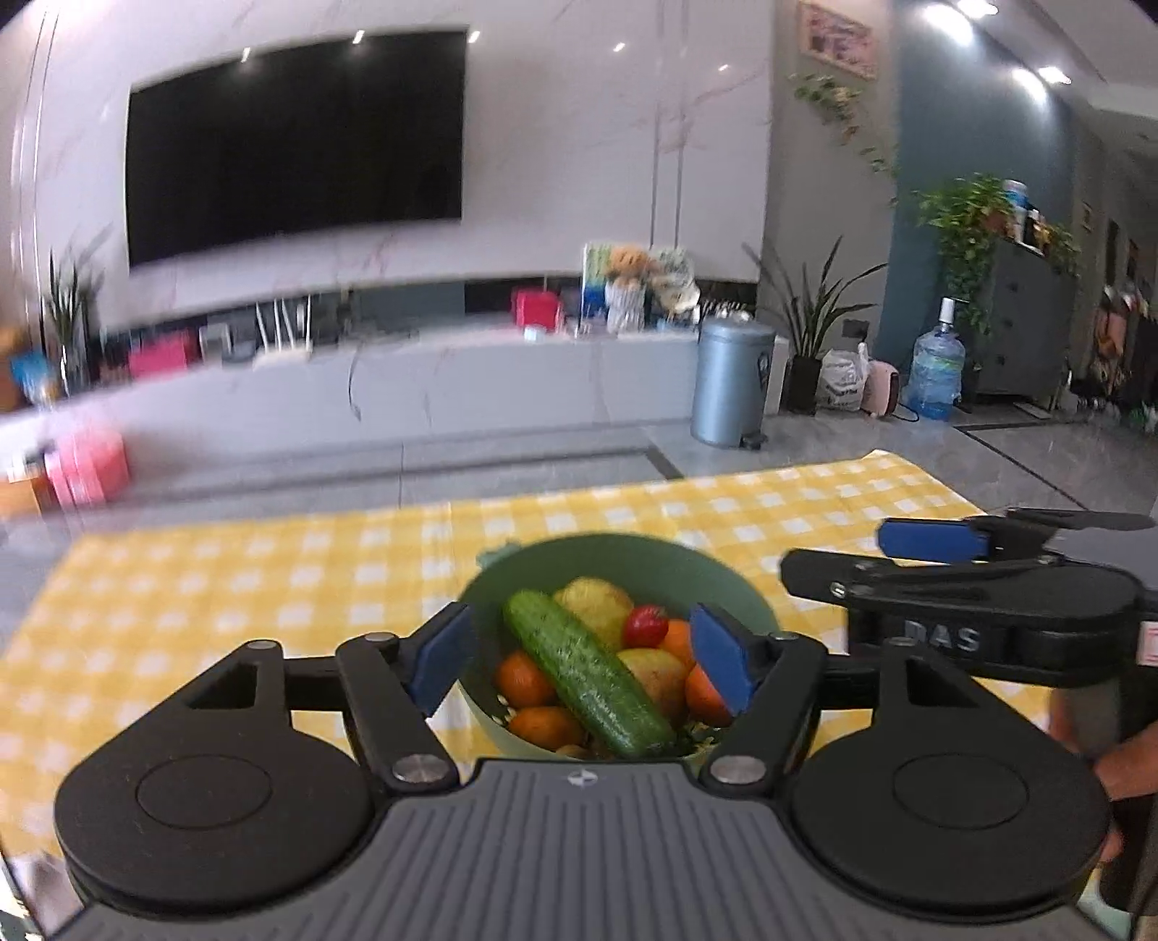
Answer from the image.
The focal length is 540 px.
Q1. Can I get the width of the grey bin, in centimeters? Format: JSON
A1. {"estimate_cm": 24.2}

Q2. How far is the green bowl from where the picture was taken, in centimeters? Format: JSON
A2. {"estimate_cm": 38.3}

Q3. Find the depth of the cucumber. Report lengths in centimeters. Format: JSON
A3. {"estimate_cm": 26.7}

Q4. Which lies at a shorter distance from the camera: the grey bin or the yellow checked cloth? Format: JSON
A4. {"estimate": "yellow checked cloth"}

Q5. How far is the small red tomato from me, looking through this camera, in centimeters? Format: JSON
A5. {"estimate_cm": 32.6}

